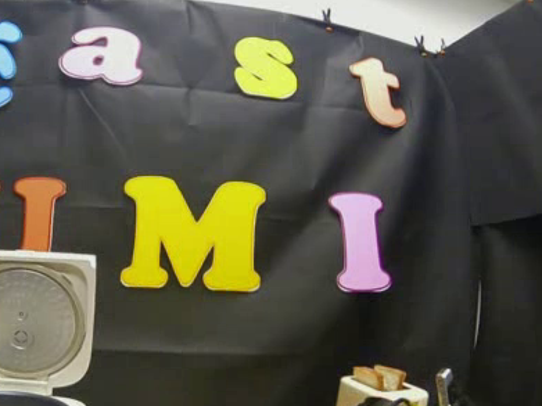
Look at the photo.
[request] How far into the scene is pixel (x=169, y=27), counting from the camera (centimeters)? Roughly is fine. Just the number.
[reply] 113
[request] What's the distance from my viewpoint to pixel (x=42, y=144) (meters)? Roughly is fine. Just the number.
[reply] 0.95
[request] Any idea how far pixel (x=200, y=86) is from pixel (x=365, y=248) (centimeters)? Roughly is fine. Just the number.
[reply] 62
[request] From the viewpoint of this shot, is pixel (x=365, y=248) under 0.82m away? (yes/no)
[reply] No
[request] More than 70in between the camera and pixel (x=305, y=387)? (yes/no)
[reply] No
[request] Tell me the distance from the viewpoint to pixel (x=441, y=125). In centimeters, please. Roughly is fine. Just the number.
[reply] 127
